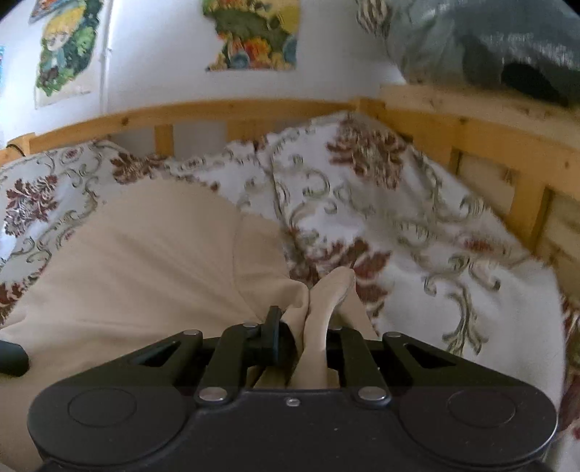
> Give me the depth of the white wall @ (156, 54).
about 52.3 cm
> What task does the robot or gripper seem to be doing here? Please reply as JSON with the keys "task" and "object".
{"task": "gripping and handling fabric", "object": "beige cloth"}
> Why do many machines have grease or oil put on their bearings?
Lubricant reduces friction and wear between the moving parts, which helps them run smoothly and last longer.
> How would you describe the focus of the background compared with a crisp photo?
Slightly soft, but still recognizable
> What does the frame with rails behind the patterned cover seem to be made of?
It seems to be made of light-coloured wood.
> what is distance of point (225, 122) to the camera
about 61.8 cm
> Give me the depth of point (496, 124).
about 27.4 cm
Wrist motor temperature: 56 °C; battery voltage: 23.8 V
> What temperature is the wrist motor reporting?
The wrist motor is reporting 56 °C.
